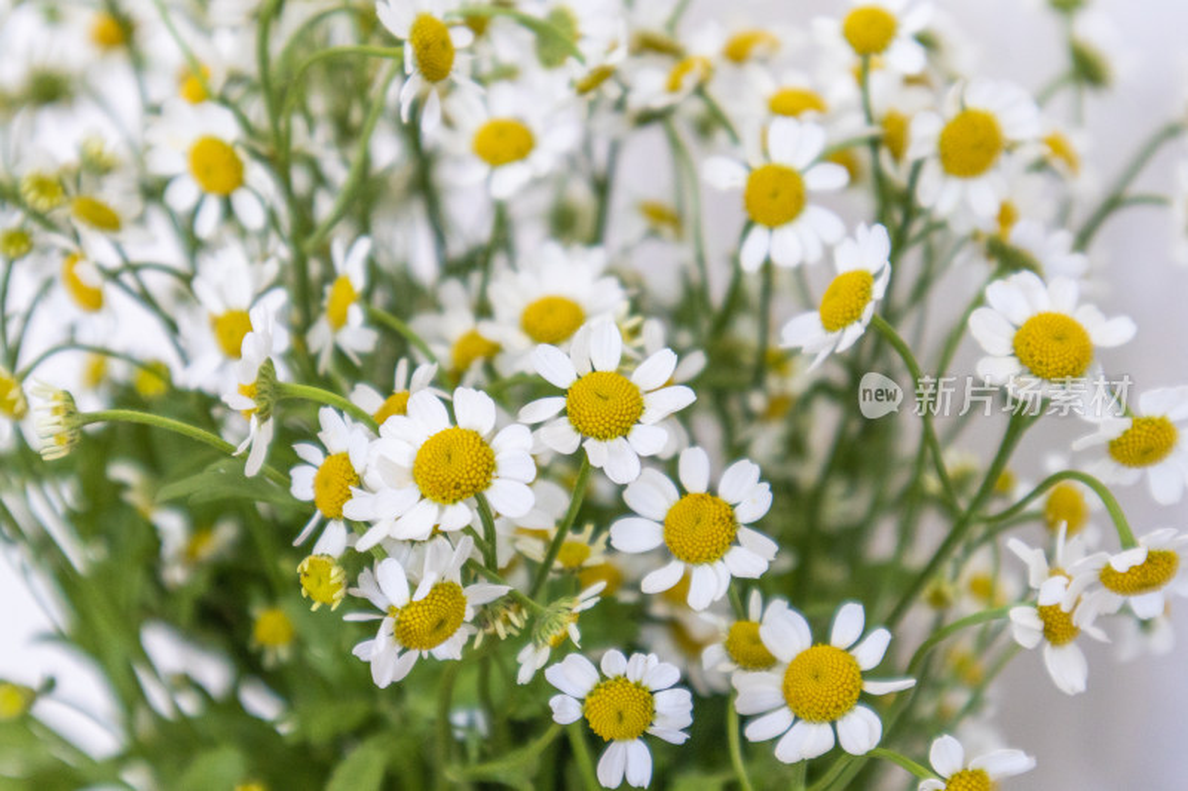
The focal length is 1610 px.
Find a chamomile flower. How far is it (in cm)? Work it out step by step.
Location: (443, 469)
Endpoints: (345, 512), (527, 429)
Apparent size = √((527 - 345)² + (512 - 429)²) = 200 px
True size ≈ 2.1 cm
Distance from the camera = focal length × true size / apparent size = 1610 × 2.1 / 200 = 16.9 cm
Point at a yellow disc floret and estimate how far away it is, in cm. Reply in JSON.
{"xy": [453, 465], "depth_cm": 17.1}
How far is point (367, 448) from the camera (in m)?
0.174
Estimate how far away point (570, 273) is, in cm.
22.2
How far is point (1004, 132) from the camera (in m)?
0.223
